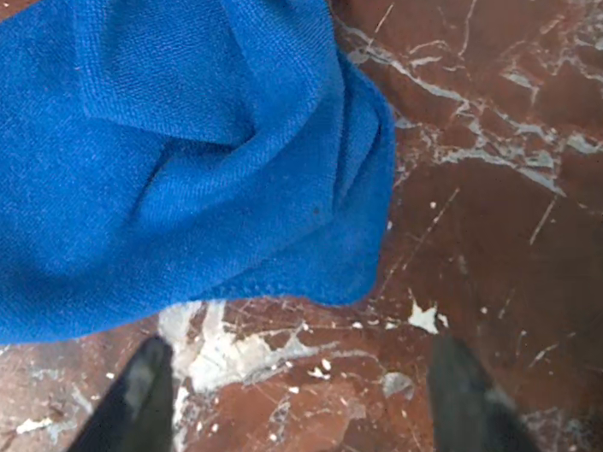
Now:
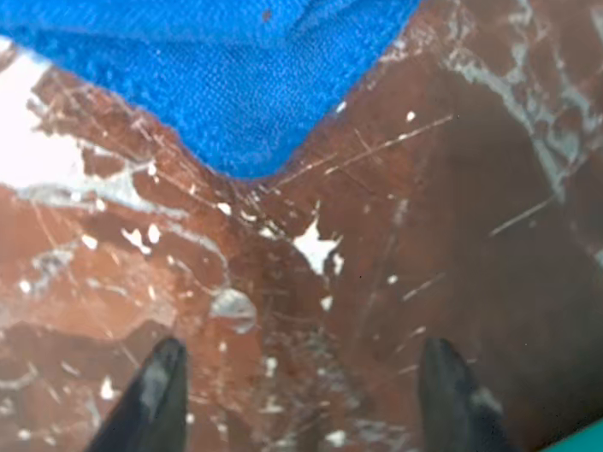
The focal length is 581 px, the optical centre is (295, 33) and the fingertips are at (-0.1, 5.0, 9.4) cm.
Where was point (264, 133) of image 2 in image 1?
[353, 268]
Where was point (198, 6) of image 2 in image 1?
[280, 227]
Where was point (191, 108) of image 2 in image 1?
[307, 278]
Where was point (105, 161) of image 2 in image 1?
[279, 337]
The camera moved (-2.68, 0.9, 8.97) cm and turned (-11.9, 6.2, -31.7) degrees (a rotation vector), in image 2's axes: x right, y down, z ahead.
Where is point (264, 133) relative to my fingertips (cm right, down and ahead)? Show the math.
Match in image 1: (353, 268)
Lens distortion: small, but non-square pixels can throw off triangulation
Estimated depth ≈ 12.5 cm
Right of the camera ≈ -0.7 cm
Down from the camera ≈ 2.0 cm
Offset = (right, down, depth) - fingertips = (-0.7, 2.0, 12.5) - (-0.1, 5.0, 9.4) = (-0.6, -3.0, 3.1) cm
Between the fingers? no
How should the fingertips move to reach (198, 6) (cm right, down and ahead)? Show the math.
Match in image 1: (280, 227)
Lens distortion: small, but non-square pixels can throw off triangulation
Estimated depth ≈ 10.1 cm
Right of the camera = (x - centre x) · depth / focal length = (198 - 295) · 10.1 / 581 = -1.7 cm
Down from the camera = (y - centre y) · depth / focal length = (6 - 33) · 10.1 / 581 = -0.5 cm
Offset = (right, down, depth) - fingertips = (-1.7, -0.5, 10.1) - (-0.1, 5.0, 9.4) = (-1.6, -5.5, 0.7) cm
Between the fingers? no
